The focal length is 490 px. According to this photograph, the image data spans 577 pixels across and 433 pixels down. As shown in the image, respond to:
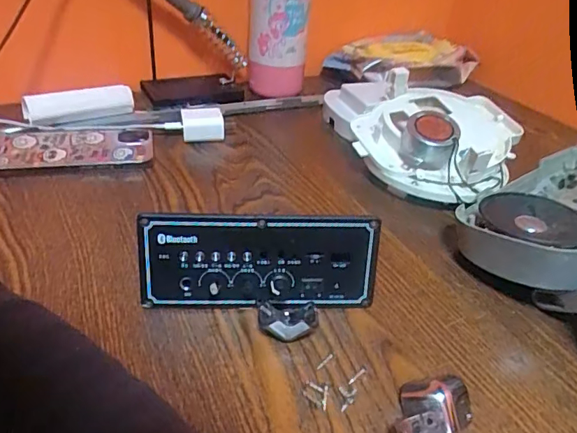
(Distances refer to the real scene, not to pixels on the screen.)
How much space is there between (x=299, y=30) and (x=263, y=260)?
12.48 inches

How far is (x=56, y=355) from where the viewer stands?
224 millimetres

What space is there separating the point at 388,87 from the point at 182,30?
0.273 meters

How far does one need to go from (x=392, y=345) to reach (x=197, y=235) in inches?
5.48

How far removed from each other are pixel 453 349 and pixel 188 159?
0.308 meters

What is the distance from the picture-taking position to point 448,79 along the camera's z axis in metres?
0.612

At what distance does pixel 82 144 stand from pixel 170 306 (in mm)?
242

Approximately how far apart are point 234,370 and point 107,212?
203 millimetres

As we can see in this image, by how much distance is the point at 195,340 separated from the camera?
0.994 ft

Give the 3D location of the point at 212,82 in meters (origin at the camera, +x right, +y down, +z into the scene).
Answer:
(-0.094, -0.166, 0.607)

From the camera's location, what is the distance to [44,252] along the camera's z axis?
1.223ft

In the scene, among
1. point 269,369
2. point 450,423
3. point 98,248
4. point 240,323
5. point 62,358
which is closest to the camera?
point 62,358

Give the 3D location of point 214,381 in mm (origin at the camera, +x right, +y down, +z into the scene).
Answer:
(-42, 94, 279)

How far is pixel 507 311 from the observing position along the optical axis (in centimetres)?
33.8

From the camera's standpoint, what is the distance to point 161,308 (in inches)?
12.63

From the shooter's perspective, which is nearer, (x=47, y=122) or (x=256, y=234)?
(x=256, y=234)

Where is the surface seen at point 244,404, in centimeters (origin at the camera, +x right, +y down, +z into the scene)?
(-2.4, 10.3, 27.0)

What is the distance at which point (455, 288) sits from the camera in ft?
1.159

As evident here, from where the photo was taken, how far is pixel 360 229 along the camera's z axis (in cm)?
30.8

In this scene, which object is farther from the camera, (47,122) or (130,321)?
(47,122)

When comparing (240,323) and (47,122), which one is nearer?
(240,323)

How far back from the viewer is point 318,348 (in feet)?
0.993

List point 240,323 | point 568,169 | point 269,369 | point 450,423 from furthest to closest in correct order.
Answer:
point 568,169
point 240,323
point 269,369
point 450,423
